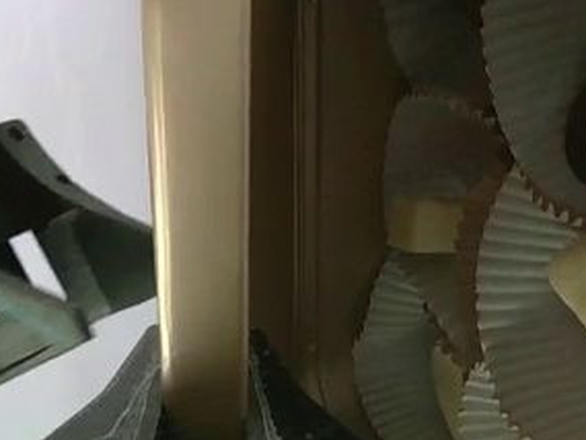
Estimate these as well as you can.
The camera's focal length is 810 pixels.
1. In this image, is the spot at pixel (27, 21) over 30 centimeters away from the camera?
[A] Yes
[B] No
A
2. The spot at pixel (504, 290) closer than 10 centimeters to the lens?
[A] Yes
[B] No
B
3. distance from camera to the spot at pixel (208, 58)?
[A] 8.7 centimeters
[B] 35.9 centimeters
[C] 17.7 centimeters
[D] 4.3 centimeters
A
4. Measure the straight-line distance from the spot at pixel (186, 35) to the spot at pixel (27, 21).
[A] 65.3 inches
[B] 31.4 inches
B
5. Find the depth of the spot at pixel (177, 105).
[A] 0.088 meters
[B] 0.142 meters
A
